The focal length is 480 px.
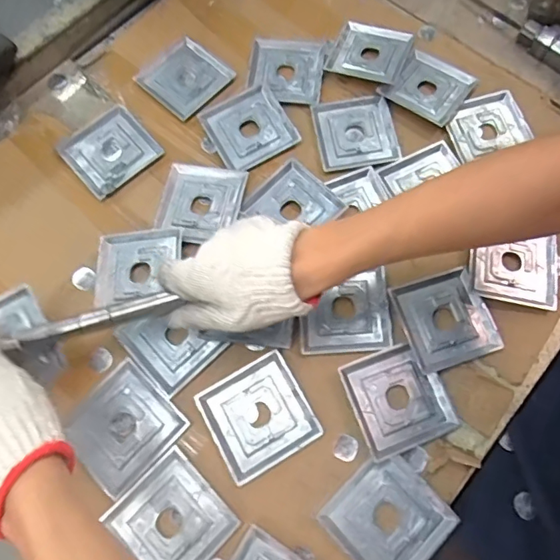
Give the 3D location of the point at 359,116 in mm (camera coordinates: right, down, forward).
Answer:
(92, -190, 547)

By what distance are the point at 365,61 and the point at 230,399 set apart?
1.365ft

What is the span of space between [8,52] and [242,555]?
58.1cm

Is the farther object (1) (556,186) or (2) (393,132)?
(2) (393,132)

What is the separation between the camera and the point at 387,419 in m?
0.450

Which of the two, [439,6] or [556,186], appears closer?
[556,186]

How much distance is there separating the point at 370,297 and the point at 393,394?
98 mm

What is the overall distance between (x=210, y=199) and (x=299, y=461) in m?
0.283

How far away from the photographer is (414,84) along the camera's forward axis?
1.814 feet

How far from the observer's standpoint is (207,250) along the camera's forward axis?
411 mm

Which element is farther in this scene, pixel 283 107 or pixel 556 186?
pixel 283 107

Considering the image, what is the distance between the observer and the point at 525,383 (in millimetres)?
458

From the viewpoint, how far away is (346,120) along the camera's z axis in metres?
0.547

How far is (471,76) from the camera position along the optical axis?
21.55 inches

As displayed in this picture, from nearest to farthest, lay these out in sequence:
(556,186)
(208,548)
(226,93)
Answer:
(556,186) < (208,548) < (226,93)

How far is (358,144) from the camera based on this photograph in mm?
539

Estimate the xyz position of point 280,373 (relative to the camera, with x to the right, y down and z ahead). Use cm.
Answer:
(0.2, 9.0, 47.4)

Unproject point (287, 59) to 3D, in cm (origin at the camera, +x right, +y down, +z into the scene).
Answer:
(1.0, -26.9, 57.7)

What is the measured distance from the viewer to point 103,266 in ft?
1.710

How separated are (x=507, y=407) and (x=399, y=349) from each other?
0.115 meters

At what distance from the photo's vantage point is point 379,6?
0.618 metres

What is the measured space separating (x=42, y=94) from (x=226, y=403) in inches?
17.27

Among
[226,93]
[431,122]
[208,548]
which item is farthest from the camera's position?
[226,93]
